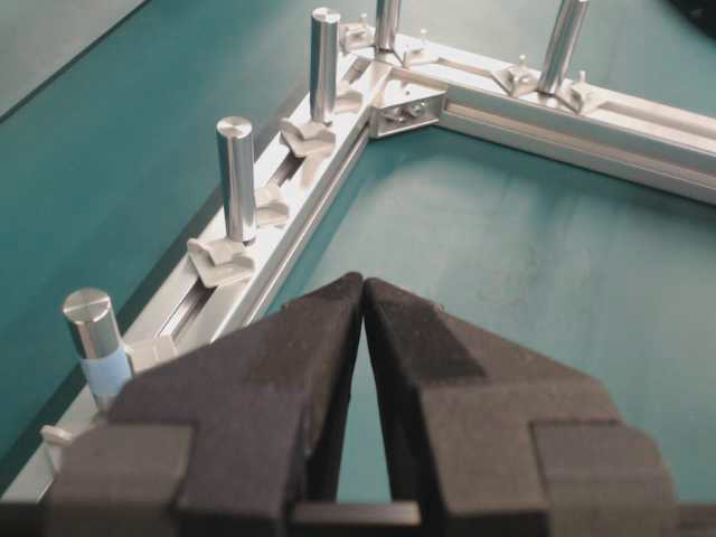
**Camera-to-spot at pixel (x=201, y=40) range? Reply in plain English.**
42.8 cm, roughly.

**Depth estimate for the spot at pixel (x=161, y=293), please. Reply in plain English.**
It's roughly 25.5 cm from the lens.

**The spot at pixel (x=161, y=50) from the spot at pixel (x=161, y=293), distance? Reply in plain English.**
That's roughly 21.6 cm.

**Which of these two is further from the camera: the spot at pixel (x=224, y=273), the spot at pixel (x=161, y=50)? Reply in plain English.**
The spot at pixel (x=161, y=50), by depth.

